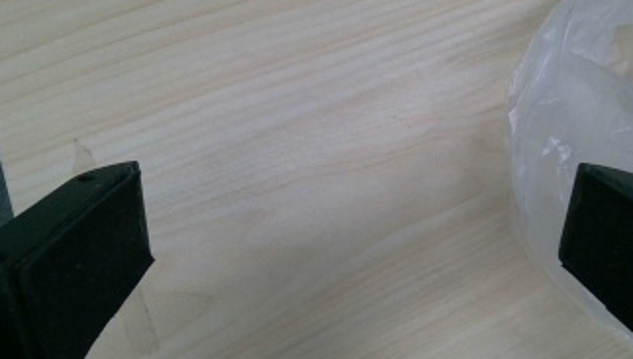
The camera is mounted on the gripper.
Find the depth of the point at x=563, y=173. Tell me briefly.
Its depth is about 17.2 cm.
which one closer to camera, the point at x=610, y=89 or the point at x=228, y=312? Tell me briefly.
The closer one is the point at x=228, y=312.
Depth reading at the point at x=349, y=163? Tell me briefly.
About 17.4 cm from the camera.
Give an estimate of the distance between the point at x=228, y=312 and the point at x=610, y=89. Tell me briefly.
They're about 18.5 cm apart.
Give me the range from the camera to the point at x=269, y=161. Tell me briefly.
The depth is 17.4 cm.
